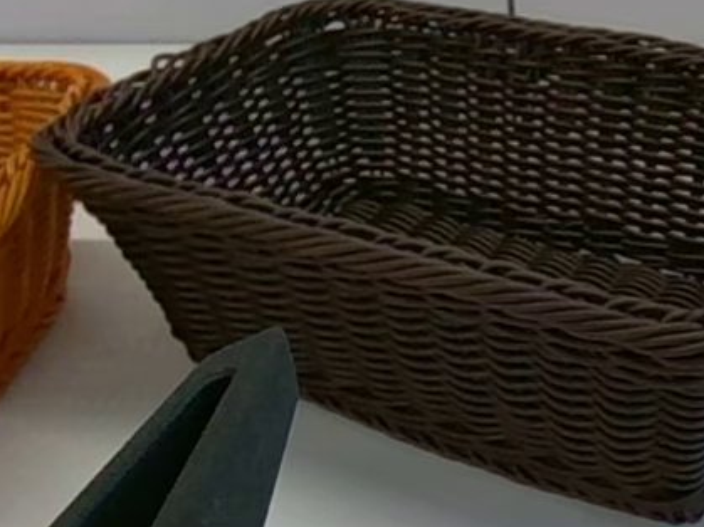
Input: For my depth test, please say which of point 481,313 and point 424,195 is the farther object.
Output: point 424,195
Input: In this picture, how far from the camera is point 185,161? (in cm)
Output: 47.3
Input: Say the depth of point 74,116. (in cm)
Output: 43.1
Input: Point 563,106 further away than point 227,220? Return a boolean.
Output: True
